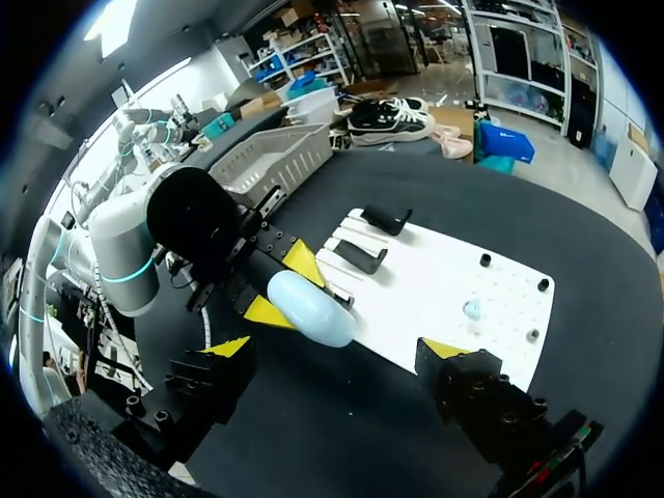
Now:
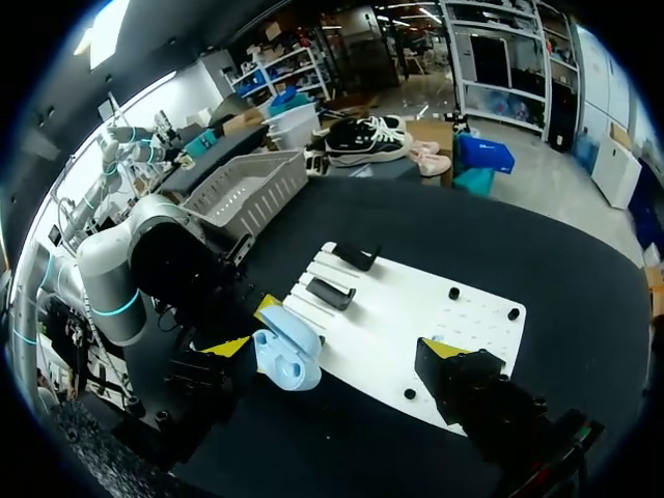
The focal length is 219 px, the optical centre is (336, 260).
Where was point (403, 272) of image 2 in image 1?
[433, 238]
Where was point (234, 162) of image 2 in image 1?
[255, 138]
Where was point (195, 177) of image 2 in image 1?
[213, 157]
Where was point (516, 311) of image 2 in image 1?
[546, 282]
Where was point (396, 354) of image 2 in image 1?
[428, 319]
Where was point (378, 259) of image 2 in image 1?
[407, 225]
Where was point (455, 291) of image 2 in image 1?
[487, 257]
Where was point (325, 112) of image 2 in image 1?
[344, 97]
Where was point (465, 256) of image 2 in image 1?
[493, 227]
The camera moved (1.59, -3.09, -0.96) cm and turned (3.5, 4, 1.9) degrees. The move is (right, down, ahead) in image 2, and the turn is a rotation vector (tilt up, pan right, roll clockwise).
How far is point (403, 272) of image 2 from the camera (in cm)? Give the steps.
Same point in image 1: (433, 238)
Lens distortion: too large to triangulate
Depth by eye ≈ 26.7 cm
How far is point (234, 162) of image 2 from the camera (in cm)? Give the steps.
Same point in image 1: (255, 138)
Lens distortion: too large to triangulate
Depth by eye ≈ 60.0 cm
